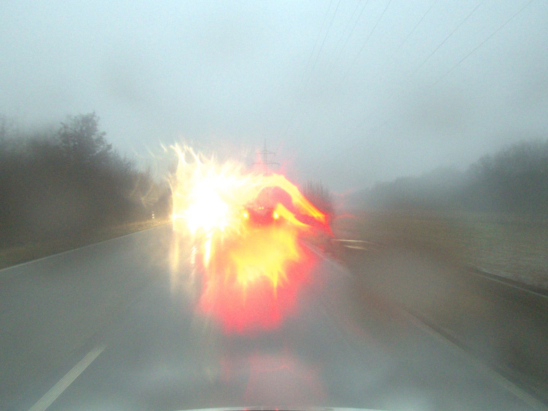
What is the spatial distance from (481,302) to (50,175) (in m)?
24.5

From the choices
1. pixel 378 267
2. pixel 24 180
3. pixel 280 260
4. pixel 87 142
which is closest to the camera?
pixel 378 267

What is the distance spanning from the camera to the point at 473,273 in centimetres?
859

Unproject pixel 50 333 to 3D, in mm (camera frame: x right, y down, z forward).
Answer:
(-2653, 1442, 6513)

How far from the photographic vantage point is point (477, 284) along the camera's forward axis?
765 centimetres

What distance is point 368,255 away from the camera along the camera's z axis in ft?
47.8

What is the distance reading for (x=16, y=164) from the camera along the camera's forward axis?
1010 inches

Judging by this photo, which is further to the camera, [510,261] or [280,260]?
[280,260]

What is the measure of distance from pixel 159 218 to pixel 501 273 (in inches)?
1299

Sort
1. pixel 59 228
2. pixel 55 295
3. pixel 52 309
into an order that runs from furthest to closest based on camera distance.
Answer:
pixel 59 228 > pixel 55 295 > pixel 52 309

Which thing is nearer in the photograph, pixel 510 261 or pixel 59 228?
pixel 510 261

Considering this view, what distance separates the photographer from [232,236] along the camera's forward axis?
1996 cm

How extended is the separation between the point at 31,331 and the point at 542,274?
598 cm

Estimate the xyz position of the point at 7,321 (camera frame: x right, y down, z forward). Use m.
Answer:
(-3.44, 1.43, 7.07)

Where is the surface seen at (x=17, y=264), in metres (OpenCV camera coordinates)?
(-6.26, 1.39, 13.38)

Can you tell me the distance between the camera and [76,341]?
20.3 feet

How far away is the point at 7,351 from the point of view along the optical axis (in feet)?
18.7

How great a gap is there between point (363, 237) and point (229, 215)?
31.8 metres

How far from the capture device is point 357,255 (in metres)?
14.9

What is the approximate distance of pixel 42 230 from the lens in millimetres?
26406

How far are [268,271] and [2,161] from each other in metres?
13.4

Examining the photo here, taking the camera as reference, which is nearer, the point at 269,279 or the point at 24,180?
the point at 269,279

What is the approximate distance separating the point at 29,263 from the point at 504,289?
11373 mm
